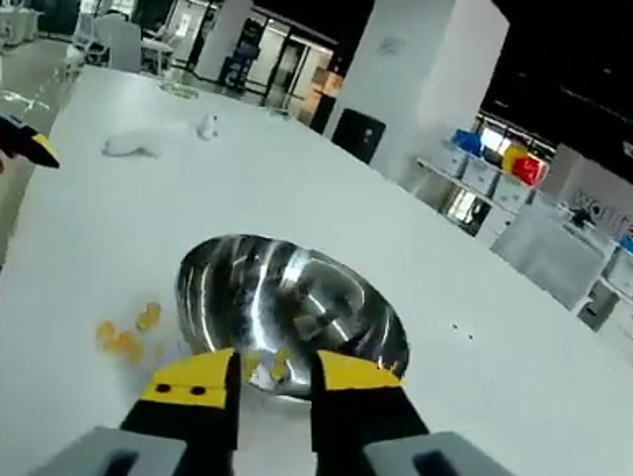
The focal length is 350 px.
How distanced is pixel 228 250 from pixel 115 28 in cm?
226.8

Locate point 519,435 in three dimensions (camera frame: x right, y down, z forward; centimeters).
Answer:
(26.2, 26.0, 33.2)

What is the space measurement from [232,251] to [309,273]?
3.15 inches

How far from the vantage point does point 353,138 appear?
2980mm

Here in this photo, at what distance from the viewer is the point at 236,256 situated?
12.58 inches

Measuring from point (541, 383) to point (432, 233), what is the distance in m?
0.56

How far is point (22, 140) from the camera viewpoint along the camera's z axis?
10.50 inches

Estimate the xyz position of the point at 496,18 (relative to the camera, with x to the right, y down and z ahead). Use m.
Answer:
(1.980, -2.166, 2.729)

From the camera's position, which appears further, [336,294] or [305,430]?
[336,294]

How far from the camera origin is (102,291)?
0.30 m

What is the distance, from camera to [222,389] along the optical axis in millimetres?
78

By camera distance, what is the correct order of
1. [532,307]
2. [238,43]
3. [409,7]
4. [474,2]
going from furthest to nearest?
[238,43]
[409,7]
[474,2]
[532,307]

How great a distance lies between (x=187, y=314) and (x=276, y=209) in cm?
45.6

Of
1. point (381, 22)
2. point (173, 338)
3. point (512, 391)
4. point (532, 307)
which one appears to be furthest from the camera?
point (381, 22)

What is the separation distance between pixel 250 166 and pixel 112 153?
0.35 meters

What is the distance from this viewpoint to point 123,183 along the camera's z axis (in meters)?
0.50

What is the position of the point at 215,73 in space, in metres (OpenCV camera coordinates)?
(-1.791, -2.955, 5.528)

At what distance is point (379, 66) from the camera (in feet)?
10.04

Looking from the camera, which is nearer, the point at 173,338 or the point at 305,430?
the point at 305,430

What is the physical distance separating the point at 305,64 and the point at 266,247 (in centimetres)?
589.6

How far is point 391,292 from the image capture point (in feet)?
1.81

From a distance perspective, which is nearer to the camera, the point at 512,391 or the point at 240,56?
the point at 512,391

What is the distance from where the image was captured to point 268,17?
16.885 feet
